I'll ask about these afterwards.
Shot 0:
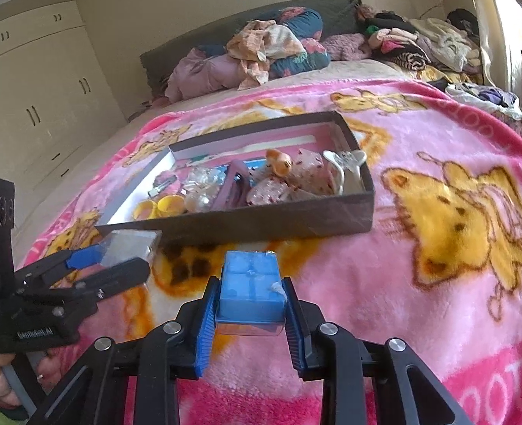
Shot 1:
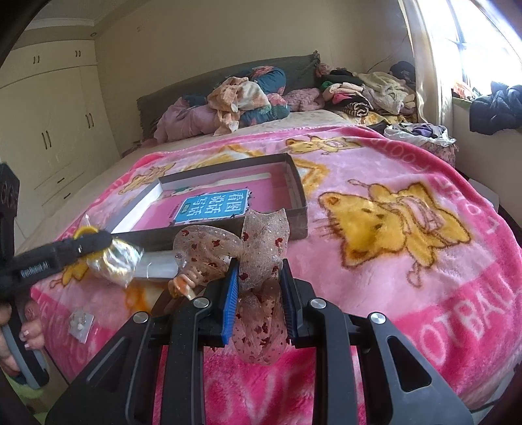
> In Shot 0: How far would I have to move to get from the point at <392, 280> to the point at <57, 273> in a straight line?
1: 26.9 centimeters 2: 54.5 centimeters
1
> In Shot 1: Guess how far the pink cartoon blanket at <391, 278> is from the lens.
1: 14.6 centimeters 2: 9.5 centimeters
1
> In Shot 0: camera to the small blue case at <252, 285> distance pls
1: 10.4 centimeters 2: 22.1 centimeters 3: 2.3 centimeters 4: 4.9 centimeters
1
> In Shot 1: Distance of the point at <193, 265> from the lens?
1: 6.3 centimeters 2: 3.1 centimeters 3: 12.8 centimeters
3
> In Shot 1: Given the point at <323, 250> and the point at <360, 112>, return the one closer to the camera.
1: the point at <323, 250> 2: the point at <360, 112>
1
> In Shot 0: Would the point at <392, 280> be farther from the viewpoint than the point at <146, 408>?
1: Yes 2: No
1
